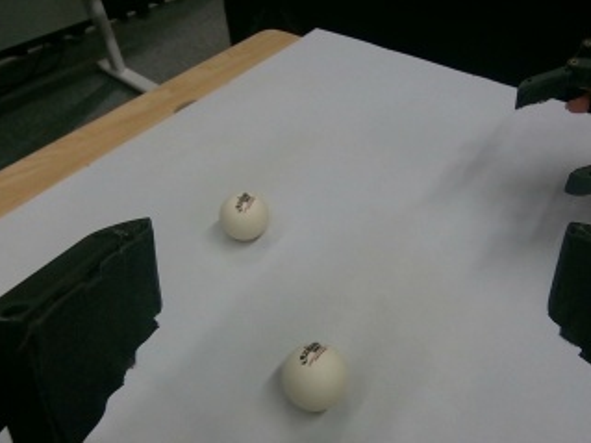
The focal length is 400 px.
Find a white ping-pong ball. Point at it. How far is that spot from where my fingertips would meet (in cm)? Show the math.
Where the fingertips would meet: pixel (351, 247), depth: about 11.4 cm
White ping-pong ball: pixel (315, 367), depth: about 23.2 cm
Ahead = object depth - fingertip depth = 23.2 - 11.4 = 11.8 cm
Right of the fingertips: about -1.0 cm
Down from the fingertips: about 7.7 cm
Total distance = sqrt(ahead^2 + right^2 + down^2) = sqrt(11.8^2 + (-1.0)^2 + 7.7^2) = 14.1 cm
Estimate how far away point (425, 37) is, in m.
0.75
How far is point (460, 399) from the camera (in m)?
0.26
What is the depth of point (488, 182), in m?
0.39
